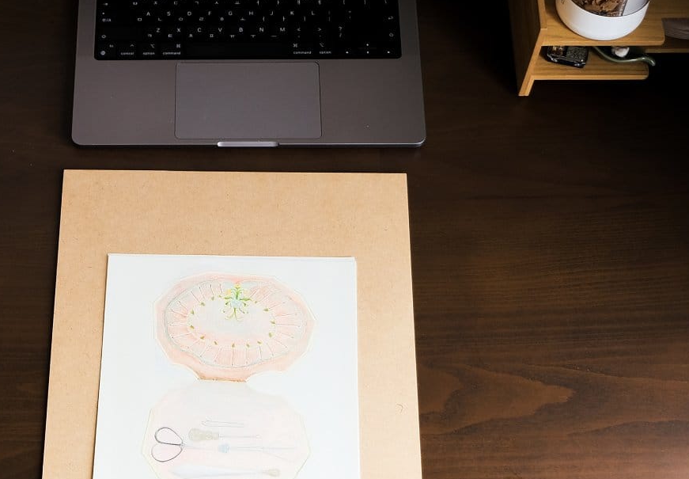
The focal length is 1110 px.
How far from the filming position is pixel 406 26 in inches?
42.1

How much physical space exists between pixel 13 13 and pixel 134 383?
16.2 inches

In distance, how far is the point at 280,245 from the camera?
0.98 m

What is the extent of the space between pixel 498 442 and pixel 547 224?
21 cm

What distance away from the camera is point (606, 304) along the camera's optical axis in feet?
3.28

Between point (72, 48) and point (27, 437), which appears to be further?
point (72, 48)

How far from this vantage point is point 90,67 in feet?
3.38

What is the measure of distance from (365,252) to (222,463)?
0.22 metres

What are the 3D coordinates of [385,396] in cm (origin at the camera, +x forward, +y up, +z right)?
(94, -13, 3)

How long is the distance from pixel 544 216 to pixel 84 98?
0.44 meters

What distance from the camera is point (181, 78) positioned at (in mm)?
1034

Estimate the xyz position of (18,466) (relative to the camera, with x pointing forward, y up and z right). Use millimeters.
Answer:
(890, -186, -266)

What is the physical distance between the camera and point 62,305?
0.94 metres

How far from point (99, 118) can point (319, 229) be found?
232mm

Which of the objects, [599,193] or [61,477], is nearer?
[61,477]

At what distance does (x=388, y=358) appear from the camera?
949mm

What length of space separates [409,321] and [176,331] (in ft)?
0.66

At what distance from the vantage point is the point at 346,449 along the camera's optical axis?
916 mm

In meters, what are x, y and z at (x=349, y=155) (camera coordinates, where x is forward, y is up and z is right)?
(1.03, 0.08, 0.00)

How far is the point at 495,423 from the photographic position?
943mm
